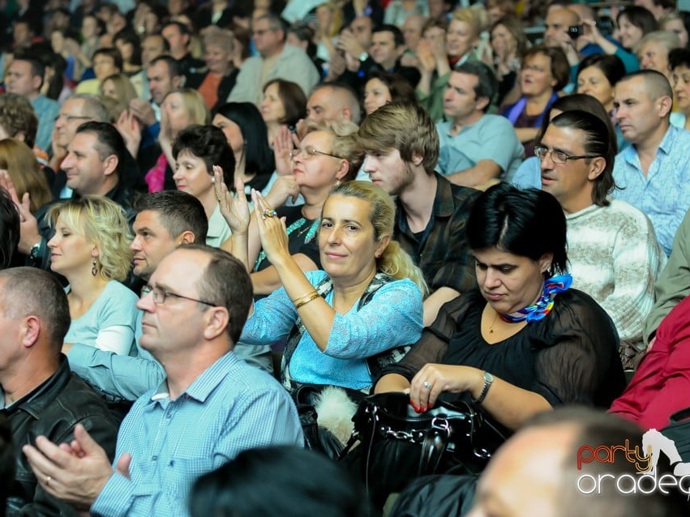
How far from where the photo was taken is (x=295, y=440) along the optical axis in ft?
8.17

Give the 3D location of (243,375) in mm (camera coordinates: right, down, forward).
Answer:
(-241, 279, 2483)

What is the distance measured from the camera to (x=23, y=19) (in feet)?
39.6

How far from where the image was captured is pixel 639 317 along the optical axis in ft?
12.5

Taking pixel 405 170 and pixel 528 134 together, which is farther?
pixel 528 134

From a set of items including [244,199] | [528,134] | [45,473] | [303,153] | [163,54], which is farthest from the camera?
[163,54]

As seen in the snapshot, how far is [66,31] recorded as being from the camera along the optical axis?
10552mm

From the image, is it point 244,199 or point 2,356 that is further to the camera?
point 244,199

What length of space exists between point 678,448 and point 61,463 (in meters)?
1.38

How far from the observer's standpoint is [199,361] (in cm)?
252

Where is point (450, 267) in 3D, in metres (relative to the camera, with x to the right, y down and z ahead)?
(0.38, 0.03, 3.74)

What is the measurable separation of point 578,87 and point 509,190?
3135mm

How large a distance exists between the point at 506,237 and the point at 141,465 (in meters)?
1.20

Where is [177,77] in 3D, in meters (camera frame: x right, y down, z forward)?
(-1.25, -1.35, 7.79)

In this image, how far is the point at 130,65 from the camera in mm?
9285

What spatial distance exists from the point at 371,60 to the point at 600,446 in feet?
21.3

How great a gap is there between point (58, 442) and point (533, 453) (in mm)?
1611

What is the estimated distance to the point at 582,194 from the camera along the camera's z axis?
4004 millimetres

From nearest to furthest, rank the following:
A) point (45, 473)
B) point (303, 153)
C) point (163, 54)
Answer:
point (45, 473)
point (303, 153)
point (163, 54)

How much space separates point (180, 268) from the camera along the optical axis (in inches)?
100

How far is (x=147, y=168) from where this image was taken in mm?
6611

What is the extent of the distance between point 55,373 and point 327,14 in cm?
643

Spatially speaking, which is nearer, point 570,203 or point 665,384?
point 665,384
